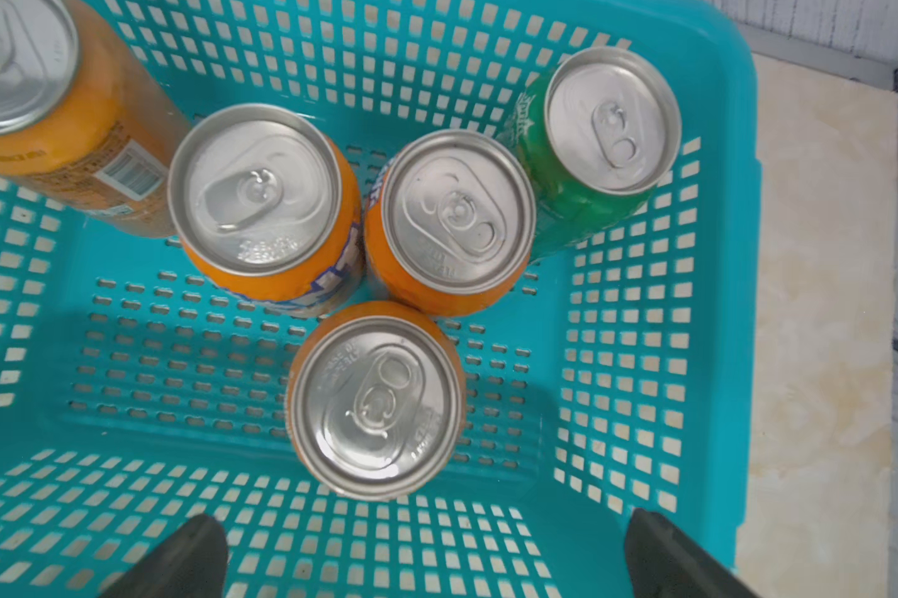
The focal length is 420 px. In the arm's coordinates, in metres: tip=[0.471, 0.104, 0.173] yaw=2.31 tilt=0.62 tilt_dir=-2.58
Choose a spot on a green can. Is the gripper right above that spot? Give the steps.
Green can: pixel (593, 131)
Where the gripper would land: (413, 468)
Offset right in the image ≈ 0.067 m
Offset up in the image ≈ 0.112 m
Image right, in the arm's axes = (cos(yaw), sin(yaw)) = (cos(2.31), sin(2.31)) = (-0.674, 0.739)
Image up, in the arm's axes = (-sin(yaw), cos(yaw)) = (-0.739, -0.674)
Move = offset right * image right + offset up * image up = 0.067 * (-0.674, 0.739) + 0.112 * (-0.739, -0.674) = (-0.128, -0.026) m
Target = tip + move = (0.471, 0.104) + (-0.128, -0.026) = (0.343, 0.078) m
Distance to move = sqrt((-0.128)^2 + (-0.026)^2) = 0.131 m
Lined up (within 0.02 m)? 0.131 >= 0.02, so no
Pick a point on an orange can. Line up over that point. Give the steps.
Orange can: pixel (35, 94)
Where the gripper would land: (413, 468)
Offset right in the image ≈ -0.120 m
Offset up in the image ≈ 0.108 m
Image right, in the arm's axes = (cos(yaw), sin(yaw)) = (cos(2.31), sin(2.31)) = (-0.674, 0.739)
Image up, in the arm's axes = (-sin(yaw), cos(yaw)) = (-0.739, -0.674)
Move = offset right * image right + offset up * image up = -0.120 * (-0.674, 0.739) + 0.108 * (-0.739, -0.674) = (0.001, -0.161) m
Target = tip + move = (0.471, 0.104) + (0.001, -0.161) = (0.472, -0.057) m
Distance to move = sqrt(0.001^2 + (-0.161)^2) = 0.161 m
Lined up already (within 0.02 m)? 0.161 >= 0.02, so no
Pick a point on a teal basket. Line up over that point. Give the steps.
Teal basket: pixel (60, 388)
Where the gripper would land: (413, 468)
Offset right in the image ≈ -0.180 m
Offset up in the image ≈ 0.015 m
Image right, in the arm's axes = (cos(yaw), sin(yaw)) = (cos(2.31), sin(2.31)) = (-0.674, 0.739)
Image up, in the arm's axes = (-sin(yaw), cos(yaw)) = (-0.739, -0.674)
Move = offset right * image right + offset up * image up = -0.180 * (-0.674, 0.739) + 0.015 * (-0.739, -0.674) = (0.110, -0.143) m
Target = tip + move = (0.471, 0.104) + (0.110, -0.143) = (0.581, -0.039) m
Distance to move = sqrt(0.110^2 + (-0.143)^2) = 0.180 m
Lined up already (within 0.02 m)? 0.180 >= 0.02, so no
